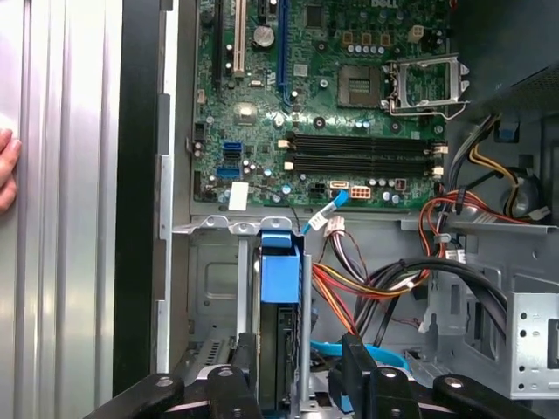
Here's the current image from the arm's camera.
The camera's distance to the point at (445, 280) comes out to 0.301 metres.
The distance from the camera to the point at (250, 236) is 0.198 metres.
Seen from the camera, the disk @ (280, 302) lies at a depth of 0.198 metres.
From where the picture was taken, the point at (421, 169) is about 0.337 metres away.
